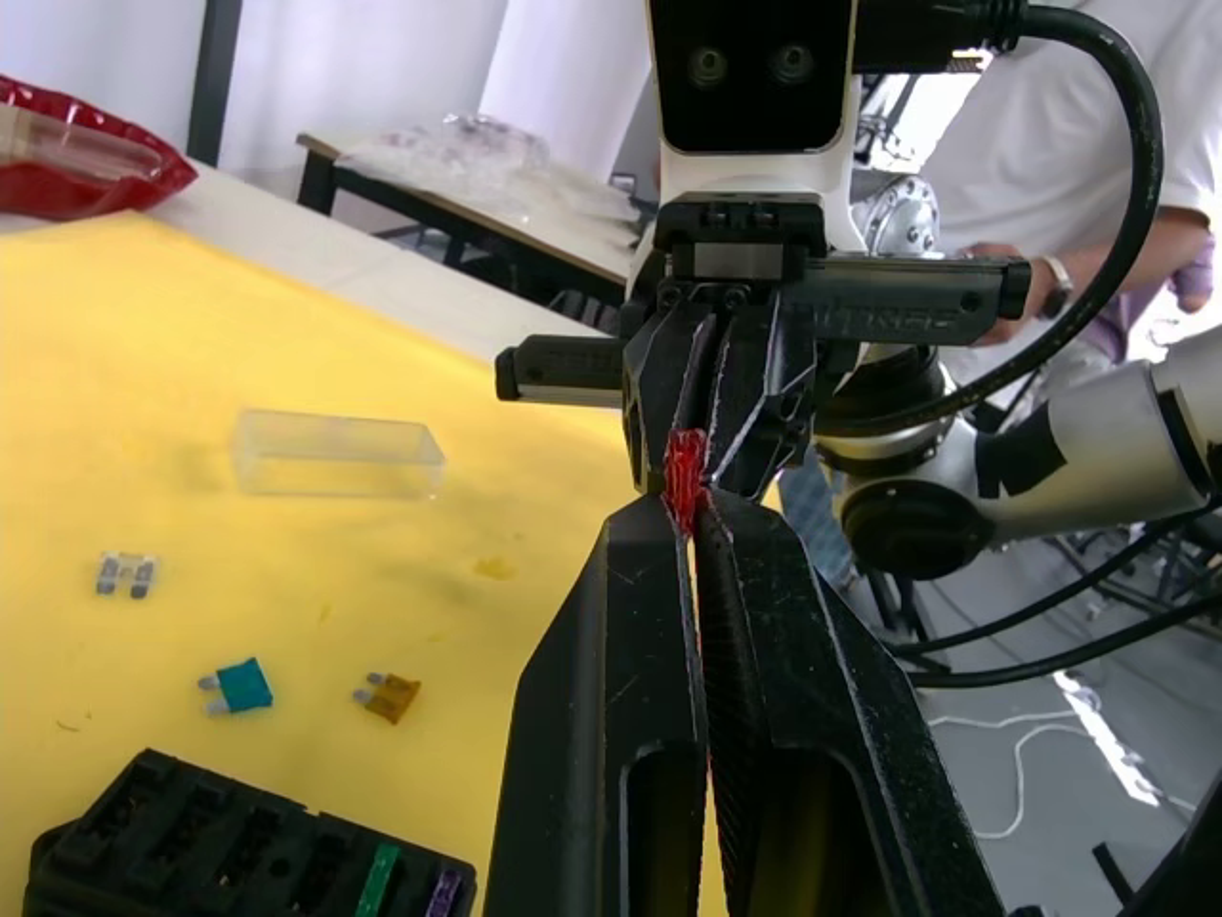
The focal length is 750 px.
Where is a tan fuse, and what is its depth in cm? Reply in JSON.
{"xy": [386, 698], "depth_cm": 26.2}
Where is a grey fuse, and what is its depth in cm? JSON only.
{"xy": [126, 570], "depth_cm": 27.0}
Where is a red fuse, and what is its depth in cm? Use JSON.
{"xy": [682, 476], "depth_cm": 9.8}
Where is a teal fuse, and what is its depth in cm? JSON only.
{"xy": [239, 684], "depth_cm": 24.5}
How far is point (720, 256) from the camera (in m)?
0.162
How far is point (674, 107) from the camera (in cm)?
15.8
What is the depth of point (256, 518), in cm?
32.2
